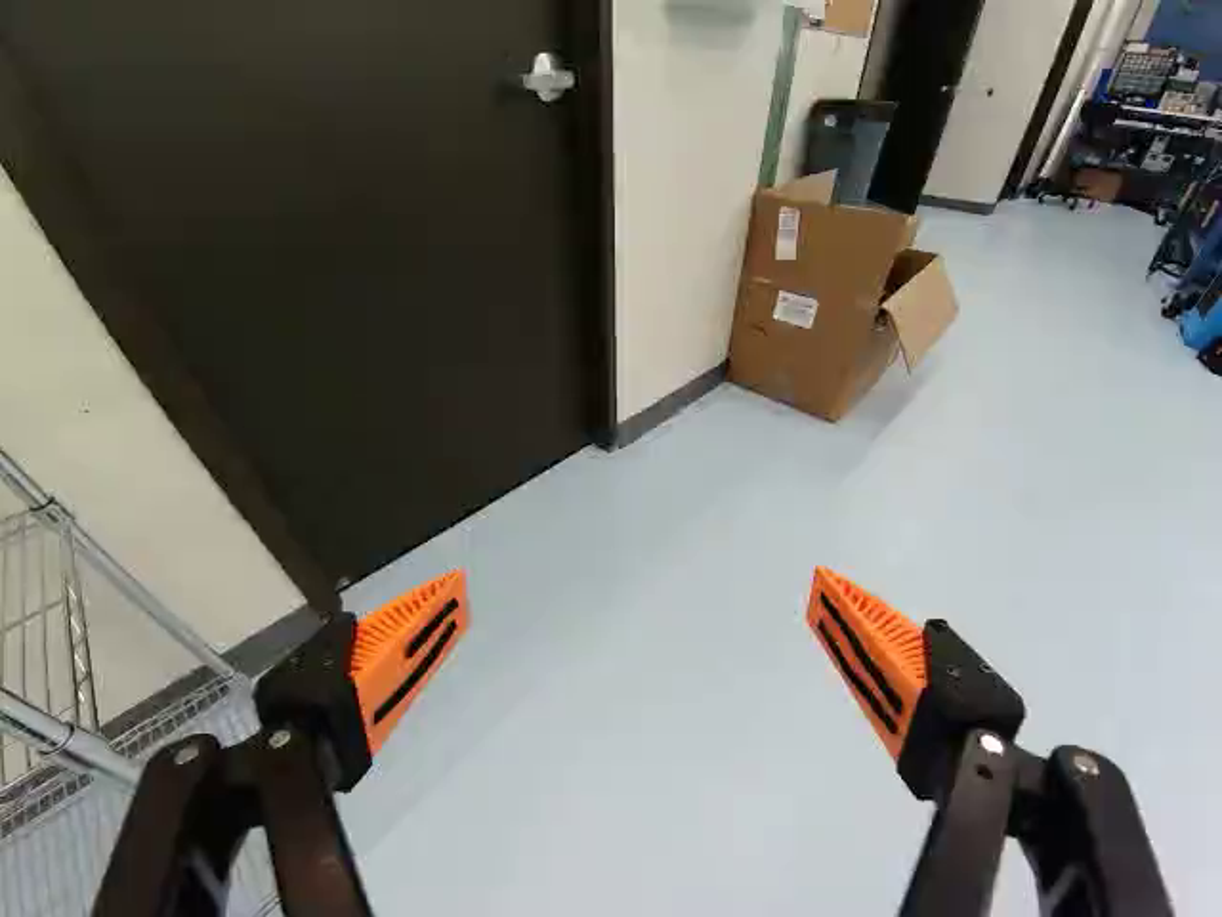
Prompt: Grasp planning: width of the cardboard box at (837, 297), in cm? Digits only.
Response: 82.2

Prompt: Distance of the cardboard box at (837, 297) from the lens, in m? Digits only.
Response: 1.425

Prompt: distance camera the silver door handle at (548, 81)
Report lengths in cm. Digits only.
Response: 86.5

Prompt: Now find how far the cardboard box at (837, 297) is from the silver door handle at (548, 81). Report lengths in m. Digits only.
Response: 1.004

